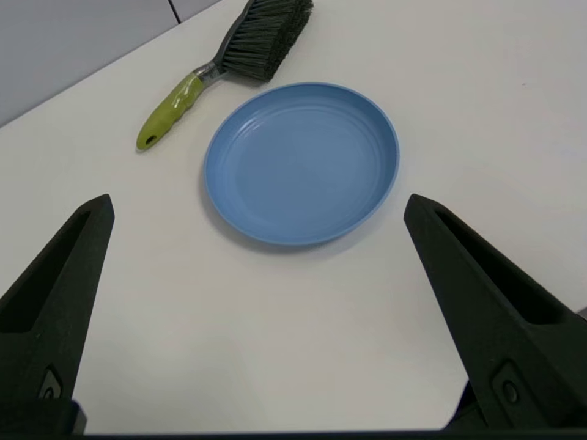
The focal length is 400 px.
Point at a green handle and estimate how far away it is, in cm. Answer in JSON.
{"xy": [186, 92], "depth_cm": 49.0}
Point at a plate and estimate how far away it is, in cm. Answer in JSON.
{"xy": [303, 157], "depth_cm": 42.4}
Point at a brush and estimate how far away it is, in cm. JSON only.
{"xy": [265, 31], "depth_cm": 47.9}
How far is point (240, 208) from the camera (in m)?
0.416
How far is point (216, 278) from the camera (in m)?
0.397
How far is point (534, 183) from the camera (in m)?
0.352
